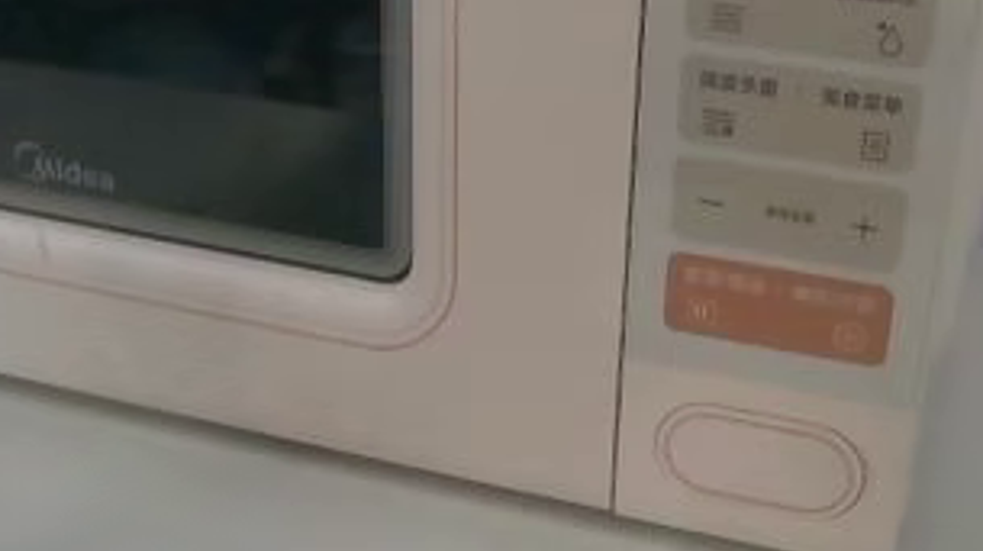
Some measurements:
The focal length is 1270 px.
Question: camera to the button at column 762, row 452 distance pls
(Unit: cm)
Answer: About 34.4 cm.

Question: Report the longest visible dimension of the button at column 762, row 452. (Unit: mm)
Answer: About 57 mm, I think.

